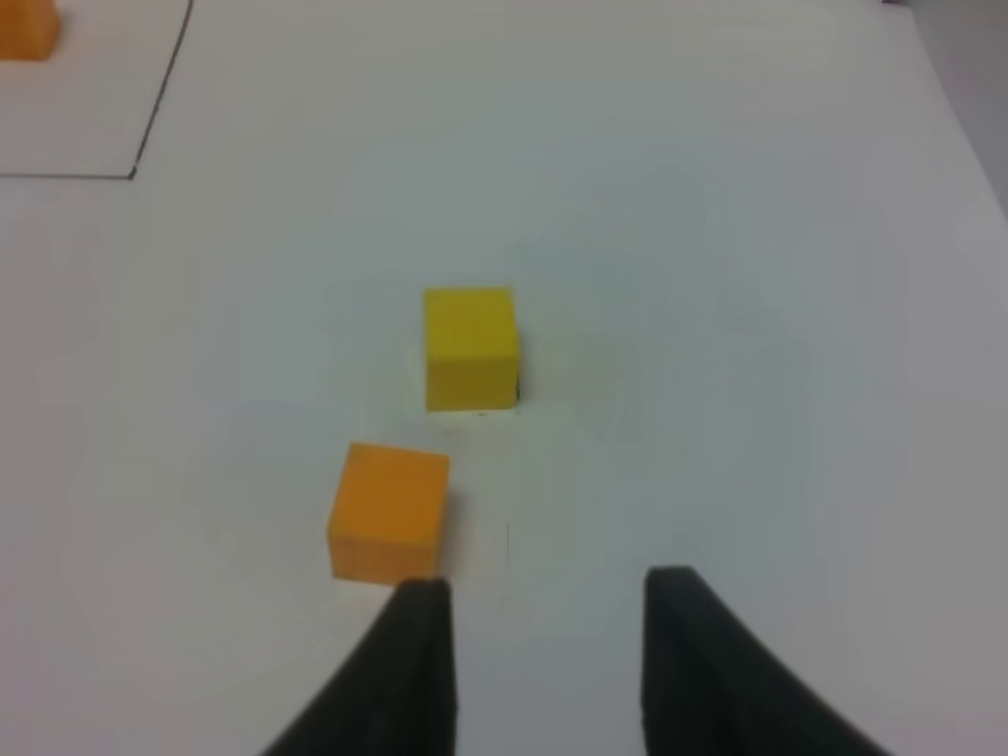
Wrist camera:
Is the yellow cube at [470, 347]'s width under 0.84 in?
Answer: No
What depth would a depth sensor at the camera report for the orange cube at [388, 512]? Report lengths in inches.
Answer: 13.9 in
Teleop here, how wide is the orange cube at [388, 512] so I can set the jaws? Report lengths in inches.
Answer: 1.6 in
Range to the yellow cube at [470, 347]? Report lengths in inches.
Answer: 15.8 in
